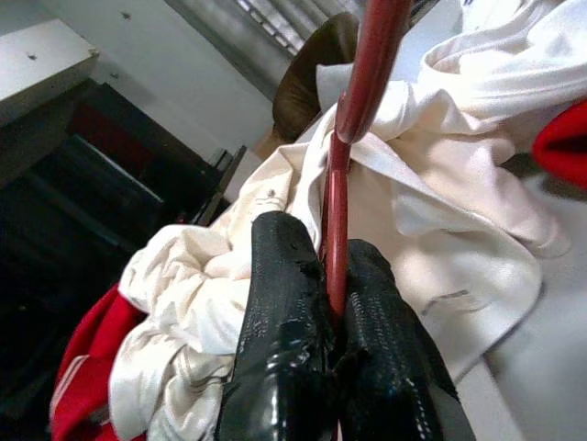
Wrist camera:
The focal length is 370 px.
3D distance between point 401,218 and point 576,241 ... 83 mm
3D distance between point 271,199 and point 166,265 ... 127 mm
3D distance between point 195,277 and point 337,360 ... 291 mm
point 166,265 to point 550,362 depth separation ... 210 mm
point 195,277 or point 401,218 farther away ... Point 195,277
point 271,199 distance from viewpoint ... 402 mm
distance camera to point 576,241 ... 173 mm
point 337,360 z-depth ... 60 mm
